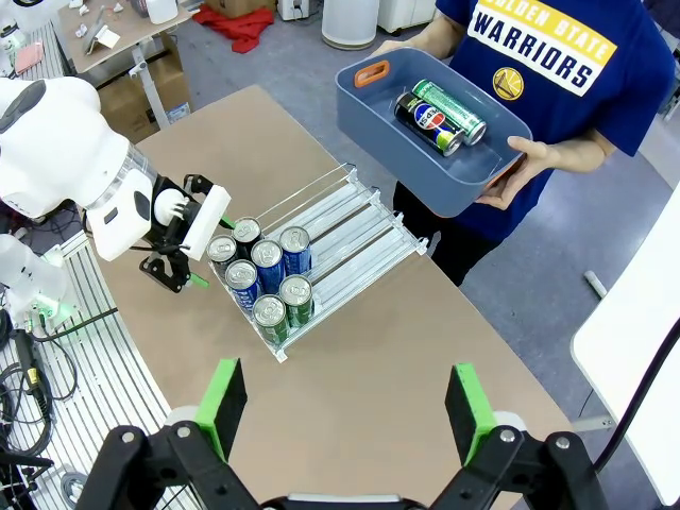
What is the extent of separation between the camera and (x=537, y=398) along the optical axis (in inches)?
26.48

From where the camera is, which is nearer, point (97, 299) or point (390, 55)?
point (390, 55)

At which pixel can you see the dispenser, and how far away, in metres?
[352,213], 0.820 metres

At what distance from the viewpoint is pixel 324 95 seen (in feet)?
7.146

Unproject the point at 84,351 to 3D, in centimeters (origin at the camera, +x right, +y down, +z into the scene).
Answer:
(-62.8, 20.7, 78.2)

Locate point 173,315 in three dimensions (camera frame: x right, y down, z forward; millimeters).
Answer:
(-329, 95, 707)

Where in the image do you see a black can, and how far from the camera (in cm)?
(425, 116), 54.9 cm

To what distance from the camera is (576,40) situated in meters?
0.434

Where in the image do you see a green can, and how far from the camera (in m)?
(451, 111), 0.545 m

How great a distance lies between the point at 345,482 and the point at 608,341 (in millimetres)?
673

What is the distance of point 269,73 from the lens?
2239 mm

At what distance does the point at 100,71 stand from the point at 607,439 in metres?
3.437

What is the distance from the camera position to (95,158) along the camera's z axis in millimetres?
300

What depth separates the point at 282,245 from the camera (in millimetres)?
628

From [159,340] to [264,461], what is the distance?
0.305 metres

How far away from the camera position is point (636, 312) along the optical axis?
2.550ft

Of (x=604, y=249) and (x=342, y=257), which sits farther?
(x=604, y=249)

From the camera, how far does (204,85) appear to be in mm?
2179

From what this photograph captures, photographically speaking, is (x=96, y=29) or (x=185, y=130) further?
(x=96, y=29)

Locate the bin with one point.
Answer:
(367,100)

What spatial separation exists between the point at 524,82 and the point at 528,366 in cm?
146.1
